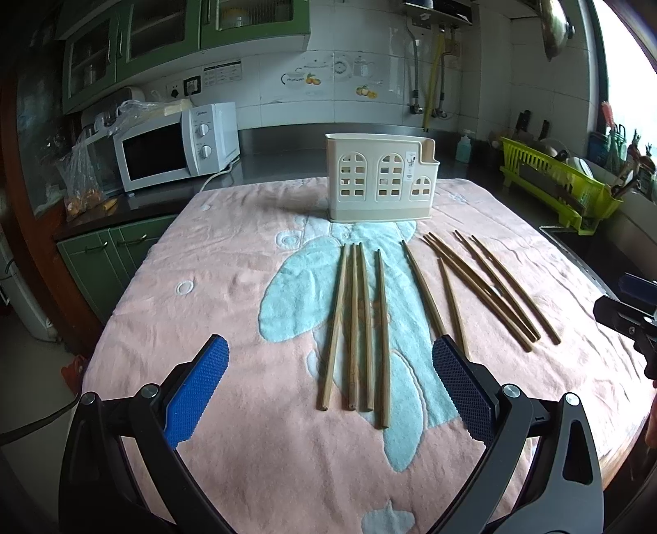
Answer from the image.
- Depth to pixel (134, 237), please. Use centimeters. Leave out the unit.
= 64.2
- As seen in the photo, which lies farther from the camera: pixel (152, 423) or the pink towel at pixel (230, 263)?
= pink towel at pixel (230, 263)
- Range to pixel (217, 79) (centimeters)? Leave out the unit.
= 80.7
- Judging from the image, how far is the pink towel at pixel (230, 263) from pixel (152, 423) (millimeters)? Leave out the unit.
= 301
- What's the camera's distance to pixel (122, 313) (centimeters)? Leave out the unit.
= 24.3
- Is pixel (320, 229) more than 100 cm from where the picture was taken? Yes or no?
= no
